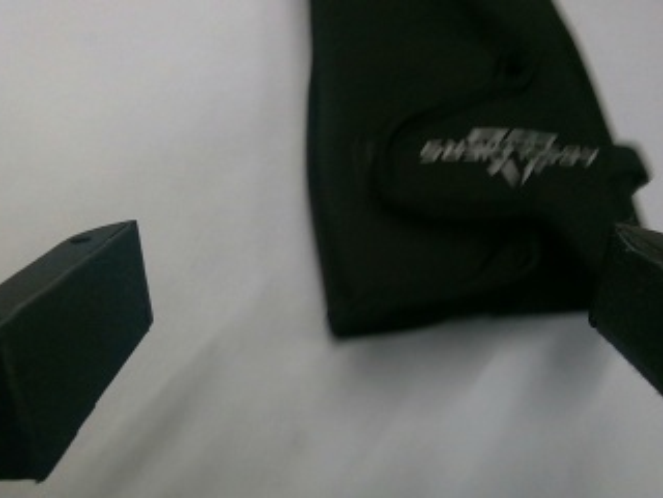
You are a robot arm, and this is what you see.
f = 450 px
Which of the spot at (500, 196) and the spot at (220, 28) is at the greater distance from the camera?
The spot at (220, 28), it's more distant.

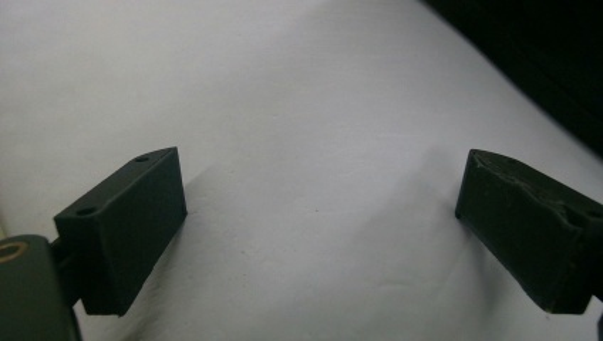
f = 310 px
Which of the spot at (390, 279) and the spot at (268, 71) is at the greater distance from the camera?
The spot at (268, 71), it's more distant.

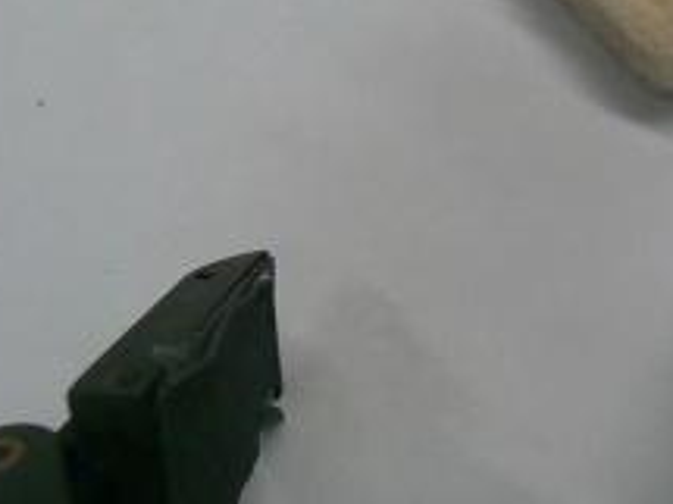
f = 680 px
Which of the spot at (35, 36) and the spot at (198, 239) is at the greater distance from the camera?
The spot at (35, 36), it's more distant.

